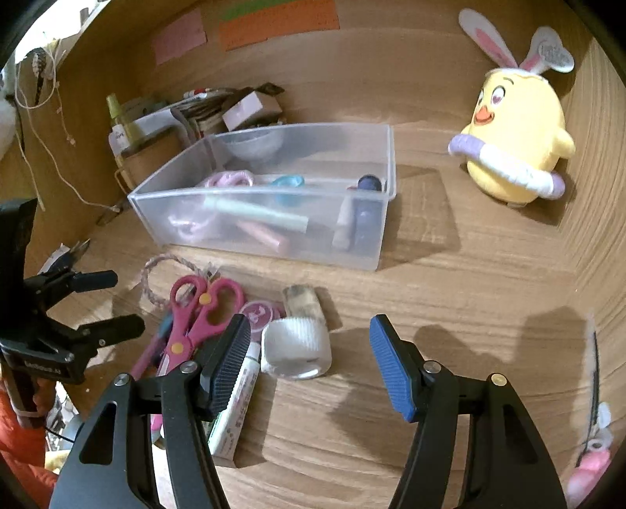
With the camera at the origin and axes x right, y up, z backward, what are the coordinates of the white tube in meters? (-0.041, -0.084, -0.115)
